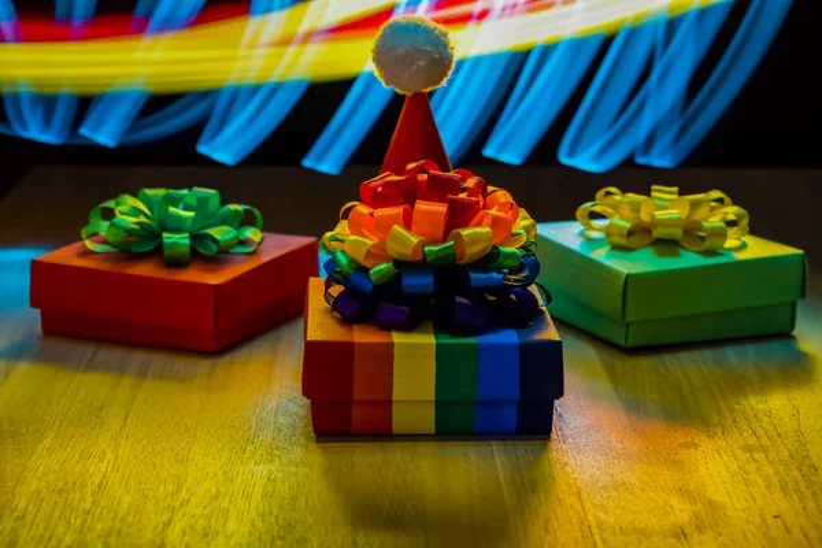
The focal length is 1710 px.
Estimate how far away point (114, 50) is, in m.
1.414
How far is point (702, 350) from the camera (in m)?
1.081
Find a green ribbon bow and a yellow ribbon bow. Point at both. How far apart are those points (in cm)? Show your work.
Green ribbon bow: at (173, 225), depth ≈ 109.9 cm
Yellow ribbon bow: at (666, 218), depth ≈ 109.9 cm
Gap in the image plane ≈ 31.7 cm
Depth gap = 109.9 − 109.9 = 0.0 cm
Straight-line distance = √(gap in the image plane² + depth gap²) = √(31.7² + 0.0²) = 31.7 cm
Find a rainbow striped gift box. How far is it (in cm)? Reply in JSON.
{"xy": [426, 377], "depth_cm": 93.5}
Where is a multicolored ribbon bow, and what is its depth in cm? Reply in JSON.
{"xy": [433, 254], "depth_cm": 94.9}
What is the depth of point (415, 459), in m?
0.927
